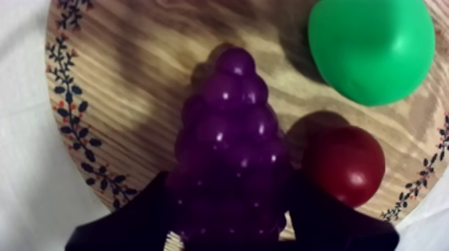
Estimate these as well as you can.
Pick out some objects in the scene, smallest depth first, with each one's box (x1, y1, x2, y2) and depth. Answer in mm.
green plastic fruit: [309, 0, 436, 106], 86 mm
red plastic ball: [303, 126, 385, 208], 119 mm
round wooden board: [45, 0, 449, 224], 138 mm

